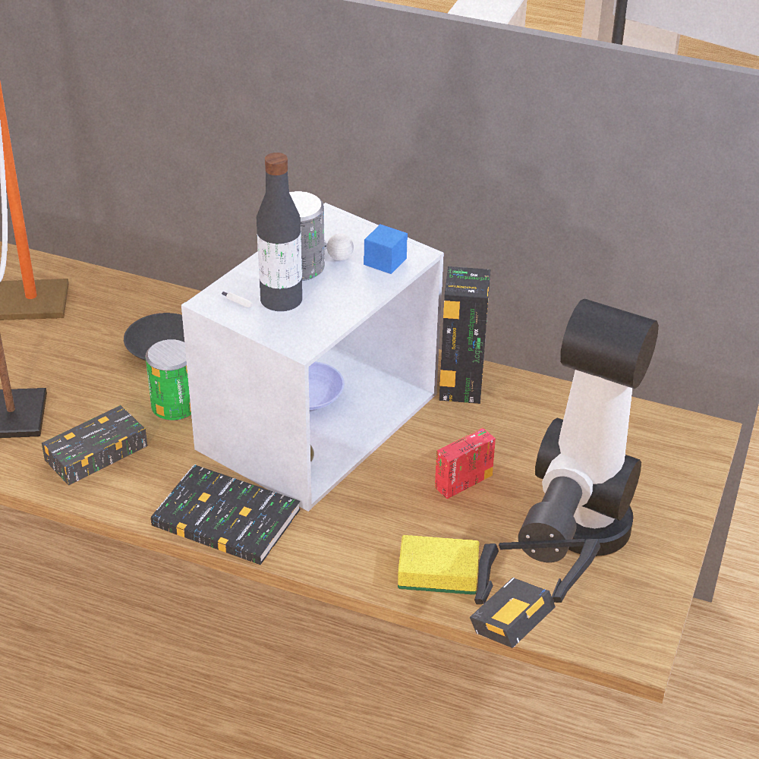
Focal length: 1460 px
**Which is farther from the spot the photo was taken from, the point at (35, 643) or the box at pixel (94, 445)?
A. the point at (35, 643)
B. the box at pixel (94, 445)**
A. the point at (35, 643)

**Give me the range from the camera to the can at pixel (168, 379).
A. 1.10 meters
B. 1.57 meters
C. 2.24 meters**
C. 2.24 meters

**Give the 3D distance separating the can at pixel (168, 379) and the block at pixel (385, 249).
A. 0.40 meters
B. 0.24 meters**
A. 0.40 meters

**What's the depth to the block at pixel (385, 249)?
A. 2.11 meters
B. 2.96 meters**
A. 2.11 meters

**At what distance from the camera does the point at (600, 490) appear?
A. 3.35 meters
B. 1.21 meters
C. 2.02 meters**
C. 2.02 meters

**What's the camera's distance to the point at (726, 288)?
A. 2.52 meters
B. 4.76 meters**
A. 2.52 meters

